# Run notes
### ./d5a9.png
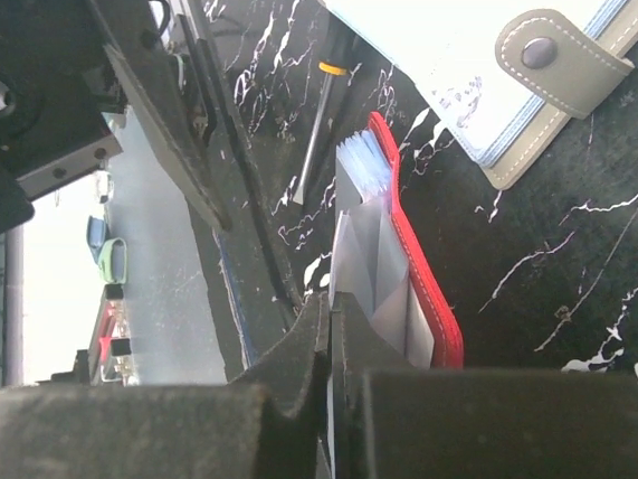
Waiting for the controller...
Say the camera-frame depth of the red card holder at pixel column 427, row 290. 12.9 centimetres
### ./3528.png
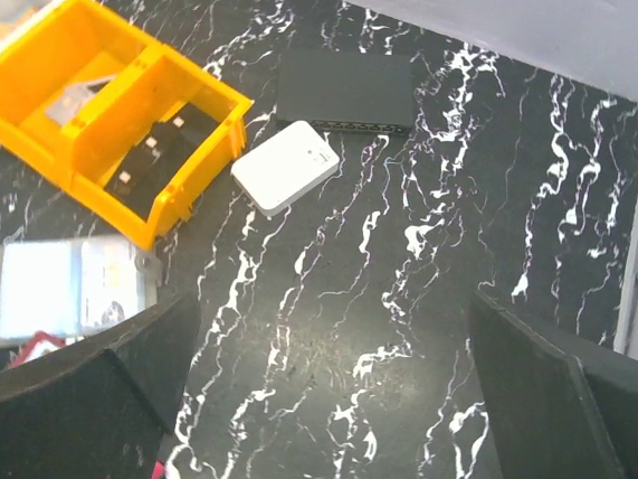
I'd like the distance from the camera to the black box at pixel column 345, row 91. 57.1 centimetres
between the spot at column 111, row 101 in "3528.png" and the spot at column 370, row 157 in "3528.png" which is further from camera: the spot at column 370, row 157 in "3528.png"
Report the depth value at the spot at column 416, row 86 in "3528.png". 60.4 centimetres
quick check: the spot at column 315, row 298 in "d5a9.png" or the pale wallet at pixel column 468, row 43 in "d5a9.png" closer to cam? the spot at column 315, row 298 in "d5a9.png"
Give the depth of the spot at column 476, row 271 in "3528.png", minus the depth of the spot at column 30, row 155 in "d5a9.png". 30.5 centimetres
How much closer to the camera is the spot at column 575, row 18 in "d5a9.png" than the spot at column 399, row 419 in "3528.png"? 31.4 centimetres
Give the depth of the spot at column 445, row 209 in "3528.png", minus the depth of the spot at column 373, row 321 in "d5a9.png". 42.2 centimetres
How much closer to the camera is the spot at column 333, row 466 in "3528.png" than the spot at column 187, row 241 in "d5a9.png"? 9.9 centimetres
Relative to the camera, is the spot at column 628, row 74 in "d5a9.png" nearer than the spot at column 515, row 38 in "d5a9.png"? no
